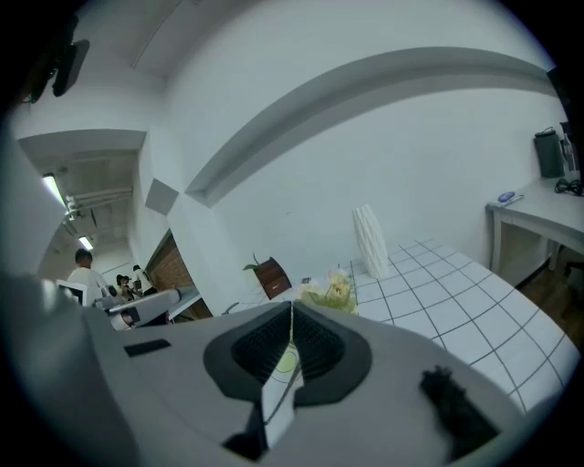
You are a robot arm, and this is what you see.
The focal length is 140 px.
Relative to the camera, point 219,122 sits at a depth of 55 centimetres.
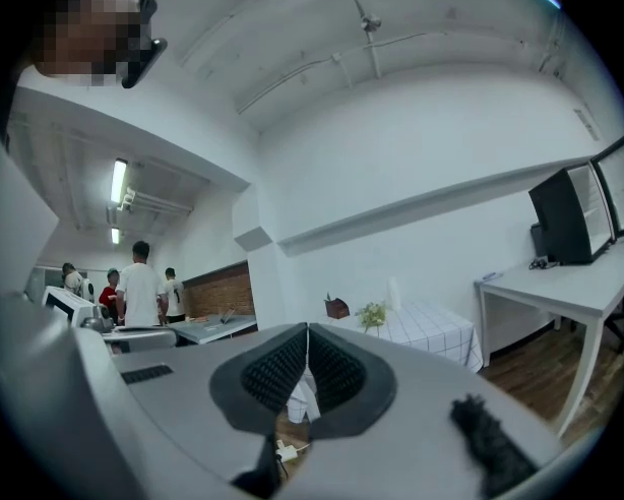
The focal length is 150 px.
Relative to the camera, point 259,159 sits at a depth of 172 centimetres.
